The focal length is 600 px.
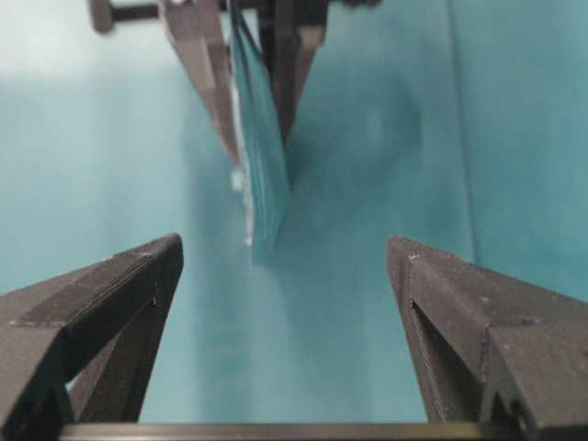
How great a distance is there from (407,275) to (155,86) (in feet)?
1.030

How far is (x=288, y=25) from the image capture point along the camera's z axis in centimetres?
29.8

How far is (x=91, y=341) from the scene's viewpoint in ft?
0.328

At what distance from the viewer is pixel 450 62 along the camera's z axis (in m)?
0.416

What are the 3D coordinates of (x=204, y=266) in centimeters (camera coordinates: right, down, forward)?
(-5.6, 2.5, 39.3)

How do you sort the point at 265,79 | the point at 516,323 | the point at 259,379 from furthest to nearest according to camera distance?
1. the point at 259,379
2. the point at 265,79
3. the point at 516,323

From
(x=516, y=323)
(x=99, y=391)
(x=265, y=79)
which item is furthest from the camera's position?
(x=265, y=79)

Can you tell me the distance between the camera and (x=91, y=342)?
3.94 inches

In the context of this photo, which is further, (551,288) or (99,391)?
(551,288)

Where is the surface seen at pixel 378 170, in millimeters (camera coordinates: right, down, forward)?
(59, -40, 404)

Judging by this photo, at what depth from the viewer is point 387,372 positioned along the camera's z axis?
1.278 feet

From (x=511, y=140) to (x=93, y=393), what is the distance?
363 millimetres

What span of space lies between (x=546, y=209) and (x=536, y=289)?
1.087 ft

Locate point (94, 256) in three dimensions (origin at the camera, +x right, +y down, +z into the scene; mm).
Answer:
(-128, 18, 390)

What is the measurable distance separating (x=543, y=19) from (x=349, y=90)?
15.0cm

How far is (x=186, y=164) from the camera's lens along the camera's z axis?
0.399m

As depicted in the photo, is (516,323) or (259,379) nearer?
(516,323)

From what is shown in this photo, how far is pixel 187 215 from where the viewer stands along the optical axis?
0.396 metres

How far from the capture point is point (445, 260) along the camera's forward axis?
12.5 centimetres

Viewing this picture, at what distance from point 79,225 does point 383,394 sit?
8.95 inches

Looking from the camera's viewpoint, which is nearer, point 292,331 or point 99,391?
point 99,391

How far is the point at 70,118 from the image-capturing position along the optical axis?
0.400m

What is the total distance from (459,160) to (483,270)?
30.5 cm
